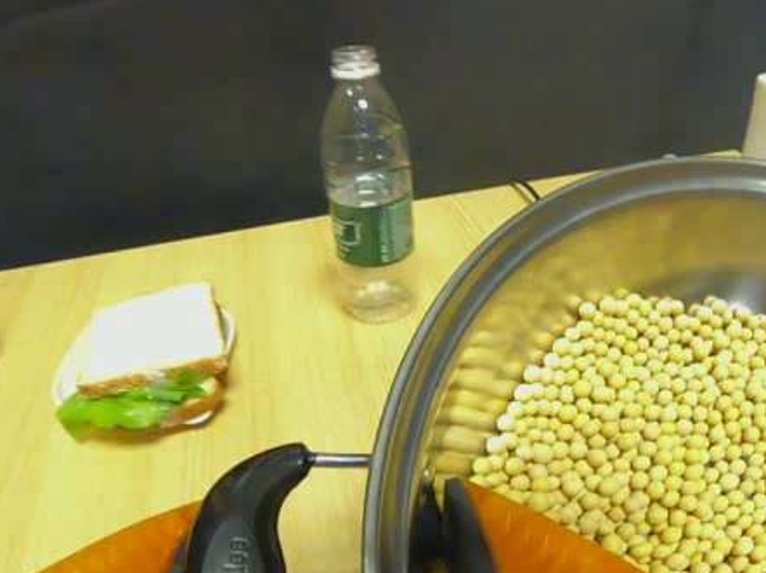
What's the distance to the bottle at (361, 137) from the camera position?
A) 19.0 centimeters B) 6.7 centimeters C) 11.3 centimeters D) 32.0 centimeters
Answer:
D) 32.0 centimeters
Measure the width of the bottle at (361, 137) from the image.
A) 5.3 centimeters B) 0.7 centimeters C) 2.7 centimeters D) 1.4 centimeters
Answer:
A) 5.3 centimeters
